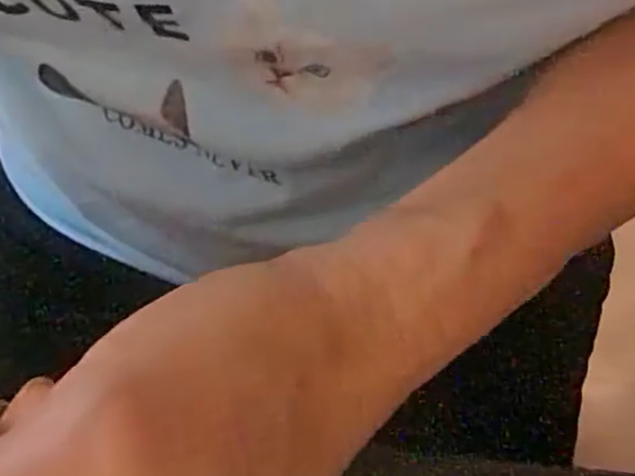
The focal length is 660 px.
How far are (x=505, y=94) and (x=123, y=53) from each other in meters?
0.120

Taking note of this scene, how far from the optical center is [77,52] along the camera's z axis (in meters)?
0.224

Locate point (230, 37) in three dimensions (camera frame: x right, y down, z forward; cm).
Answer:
(-2.4, -5.7, 19.8)

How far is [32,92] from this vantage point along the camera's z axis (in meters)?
0.286

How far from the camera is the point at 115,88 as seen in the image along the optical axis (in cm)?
23.2

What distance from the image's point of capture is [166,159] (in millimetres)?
274

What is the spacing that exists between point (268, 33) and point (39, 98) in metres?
0.136

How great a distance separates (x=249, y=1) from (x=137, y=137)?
0.361 feet

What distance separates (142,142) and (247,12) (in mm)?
106

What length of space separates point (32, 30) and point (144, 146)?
65mm

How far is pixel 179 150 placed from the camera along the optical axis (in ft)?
0.888

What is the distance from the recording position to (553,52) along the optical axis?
7.74 inches

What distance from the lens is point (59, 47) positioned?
0.225 meters

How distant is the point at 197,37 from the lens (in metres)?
0.203

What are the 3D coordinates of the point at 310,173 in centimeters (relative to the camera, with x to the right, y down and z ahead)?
(-0.2, -2.3, 24.6)

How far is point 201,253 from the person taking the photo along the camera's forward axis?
0.980 ft

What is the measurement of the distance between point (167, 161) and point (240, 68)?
7.6 centimetres

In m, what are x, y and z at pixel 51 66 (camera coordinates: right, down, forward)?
(-0.087, -0.056, 0.232)
